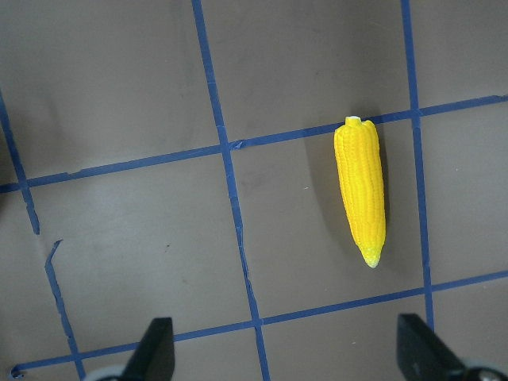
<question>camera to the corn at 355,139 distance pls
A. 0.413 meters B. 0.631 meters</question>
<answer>A.</answer>
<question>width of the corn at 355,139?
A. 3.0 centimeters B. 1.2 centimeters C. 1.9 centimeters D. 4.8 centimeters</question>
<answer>D.</answer>
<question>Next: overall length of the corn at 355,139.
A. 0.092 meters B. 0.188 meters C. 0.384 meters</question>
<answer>B.</answer>
